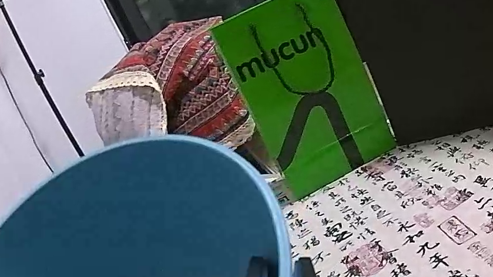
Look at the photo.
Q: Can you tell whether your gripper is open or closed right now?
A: No, too little of my gripper is in view to tell whether it's open or closed.
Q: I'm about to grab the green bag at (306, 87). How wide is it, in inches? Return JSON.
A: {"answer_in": 7.0}
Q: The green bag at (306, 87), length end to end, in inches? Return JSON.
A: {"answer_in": 10.9}
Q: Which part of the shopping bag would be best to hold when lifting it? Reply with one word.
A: Handle
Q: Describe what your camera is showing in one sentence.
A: A large blue rounded object fills the lower left, with a green bag printed with 'mucun', a red patterned cloth and a surface covered in Chinese calligraphy behind it.
